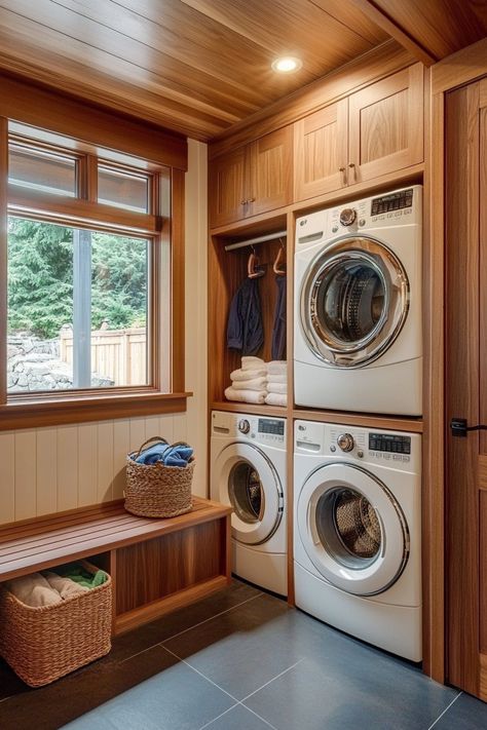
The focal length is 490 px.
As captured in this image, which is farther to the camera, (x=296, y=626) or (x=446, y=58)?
(x=296, y=626)

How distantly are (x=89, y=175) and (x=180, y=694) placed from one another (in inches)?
96.0

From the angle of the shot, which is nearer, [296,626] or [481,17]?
[481,17]

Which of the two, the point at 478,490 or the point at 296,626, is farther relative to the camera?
the point at 296,626

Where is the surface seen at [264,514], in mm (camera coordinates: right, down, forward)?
(111, 791, 2590)

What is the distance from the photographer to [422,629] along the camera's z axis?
6.32 ft

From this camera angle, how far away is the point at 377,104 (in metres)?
2.07

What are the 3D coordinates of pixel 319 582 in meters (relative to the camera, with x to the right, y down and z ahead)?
(0.35, 1.01, 2.28)

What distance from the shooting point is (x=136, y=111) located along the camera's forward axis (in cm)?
258

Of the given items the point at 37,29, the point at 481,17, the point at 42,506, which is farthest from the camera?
the point at 42,506

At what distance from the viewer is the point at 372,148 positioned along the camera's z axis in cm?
210

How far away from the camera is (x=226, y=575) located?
2668 millimetres

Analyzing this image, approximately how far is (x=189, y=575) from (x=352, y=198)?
79.7 inches

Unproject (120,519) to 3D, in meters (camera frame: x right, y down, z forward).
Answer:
(-0.61, 0.77, 2.45)

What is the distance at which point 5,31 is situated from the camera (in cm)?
194

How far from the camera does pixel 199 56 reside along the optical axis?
2125mm

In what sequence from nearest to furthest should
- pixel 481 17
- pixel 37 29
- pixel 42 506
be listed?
1. pixel 481 17
2. pixel 37 29
3. pixel 42 506

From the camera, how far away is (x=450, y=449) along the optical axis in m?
1.86

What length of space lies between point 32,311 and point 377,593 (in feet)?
6.80

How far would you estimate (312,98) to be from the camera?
7.65 ft

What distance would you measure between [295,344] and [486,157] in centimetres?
110

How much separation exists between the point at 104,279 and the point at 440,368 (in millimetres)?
1817

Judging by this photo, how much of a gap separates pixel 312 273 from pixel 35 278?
4.53ft
